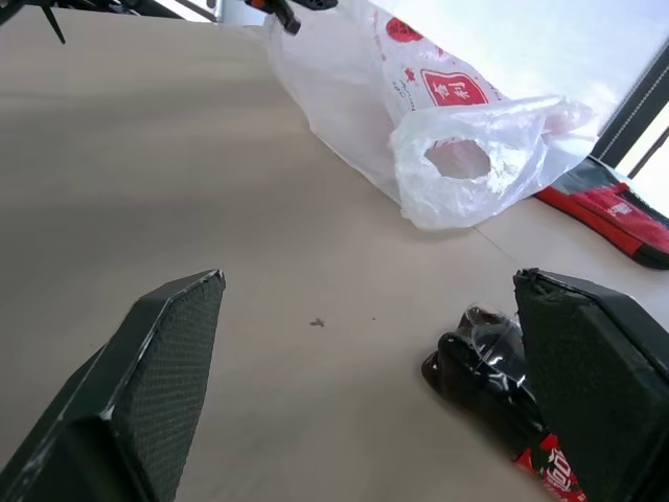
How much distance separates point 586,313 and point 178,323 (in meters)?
0.07

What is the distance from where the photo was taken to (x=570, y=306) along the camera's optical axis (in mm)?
75

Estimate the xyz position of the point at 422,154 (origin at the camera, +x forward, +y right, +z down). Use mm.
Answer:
(329, 76, -77)

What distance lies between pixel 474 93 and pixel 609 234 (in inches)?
8.99

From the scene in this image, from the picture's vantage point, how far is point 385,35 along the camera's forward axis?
17.13 inches

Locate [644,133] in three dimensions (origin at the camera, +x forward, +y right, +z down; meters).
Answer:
(0.807, 0.630, -0.234)

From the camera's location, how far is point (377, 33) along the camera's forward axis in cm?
43.0

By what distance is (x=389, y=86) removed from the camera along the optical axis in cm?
42.6

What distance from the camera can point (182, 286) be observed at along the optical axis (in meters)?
0.09

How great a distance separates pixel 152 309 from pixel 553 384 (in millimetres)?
78

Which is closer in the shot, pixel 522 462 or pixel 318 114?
pixel 522 462

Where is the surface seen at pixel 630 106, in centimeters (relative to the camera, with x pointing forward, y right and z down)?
(79.0, 59.1, -28.1)

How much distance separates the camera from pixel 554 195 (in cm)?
49.0

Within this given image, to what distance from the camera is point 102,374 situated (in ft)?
0.20

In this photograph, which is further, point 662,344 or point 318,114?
point 318,114

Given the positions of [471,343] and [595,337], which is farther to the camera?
[471,343]

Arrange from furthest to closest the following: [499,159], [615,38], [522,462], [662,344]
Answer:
[615,38] → [499,159] → [522,462] → [662,344]

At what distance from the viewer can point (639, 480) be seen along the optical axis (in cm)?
6.0

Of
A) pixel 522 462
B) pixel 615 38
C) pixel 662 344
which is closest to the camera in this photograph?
pixel 662 344

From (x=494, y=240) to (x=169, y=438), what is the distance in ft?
1.25

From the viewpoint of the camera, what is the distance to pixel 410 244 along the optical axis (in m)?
0.35

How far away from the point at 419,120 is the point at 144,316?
0.30 m

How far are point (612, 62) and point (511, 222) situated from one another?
57.4 cm
